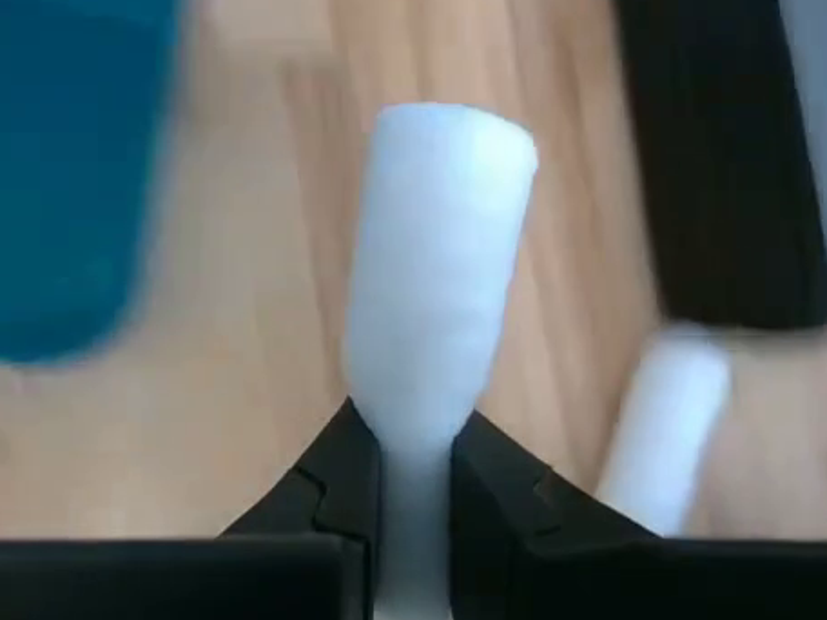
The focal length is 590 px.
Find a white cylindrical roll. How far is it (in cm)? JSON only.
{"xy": [450, 156], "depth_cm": 8.2}
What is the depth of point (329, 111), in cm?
20.6
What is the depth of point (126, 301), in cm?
18.5
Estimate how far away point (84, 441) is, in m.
0.180
